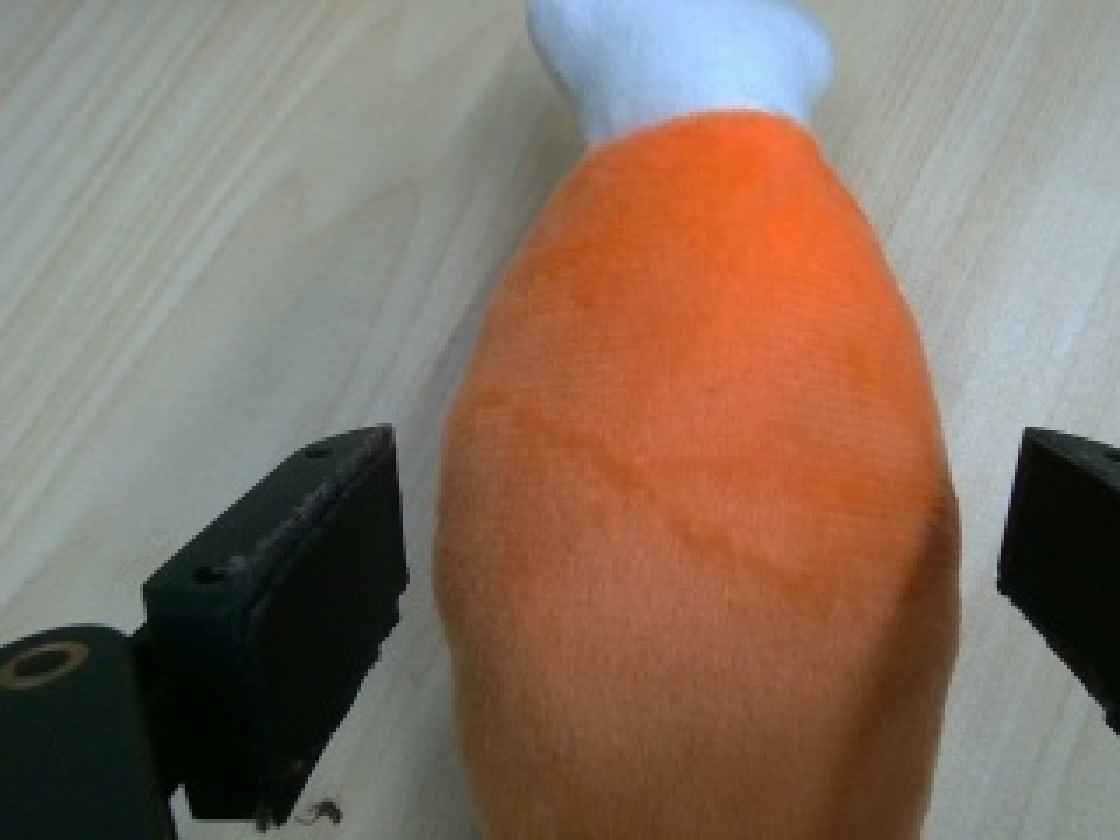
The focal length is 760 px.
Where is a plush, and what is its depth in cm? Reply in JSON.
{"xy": [694, 509], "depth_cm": 9.2}
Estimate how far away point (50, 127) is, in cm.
15.2
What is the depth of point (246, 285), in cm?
14.7
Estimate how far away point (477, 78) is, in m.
0.15
